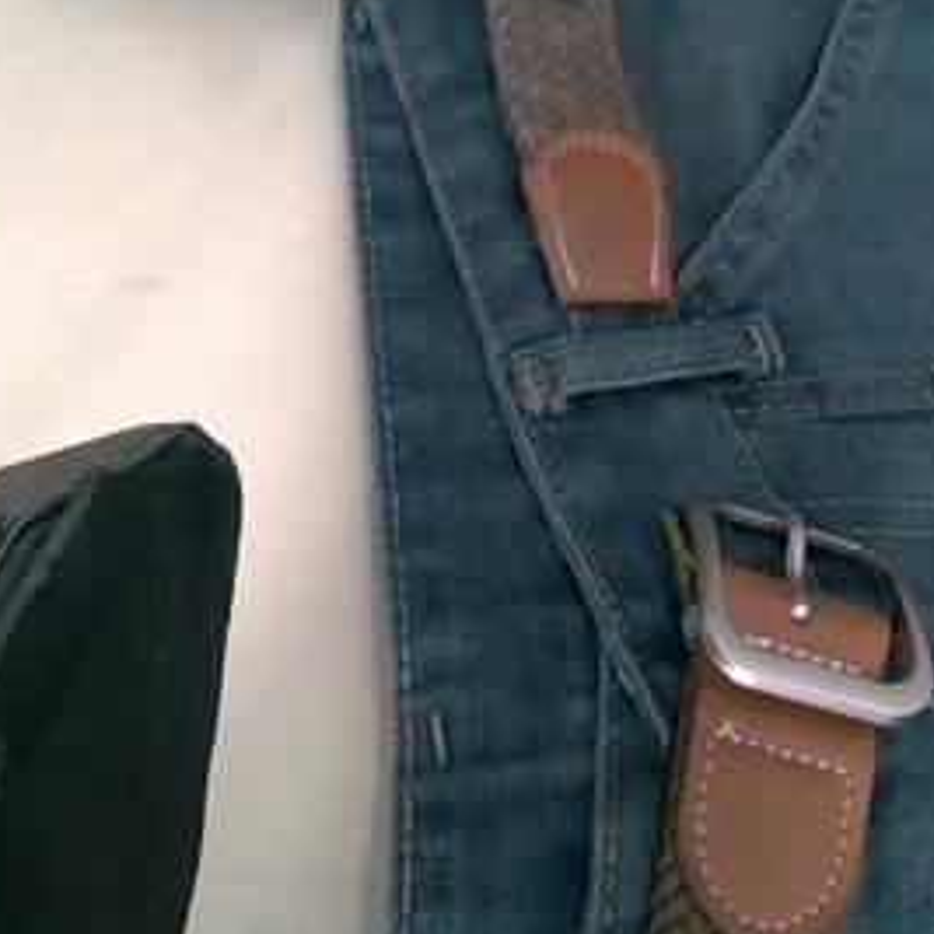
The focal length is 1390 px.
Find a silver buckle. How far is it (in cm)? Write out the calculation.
Position in the image: (743, 659)
Endpoints: (699, 581), (928, 648)
Apparent size = √((928 - 699)² + (648 - 581)²) = 239 px
Physical size ≈ 4.1 cm
Depth = focal length · physical size / apparent size = 1390 · 4.1 / 239 = 23.8 cm
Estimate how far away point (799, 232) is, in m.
0.301
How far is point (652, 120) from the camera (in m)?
0.302
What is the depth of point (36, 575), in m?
0.069
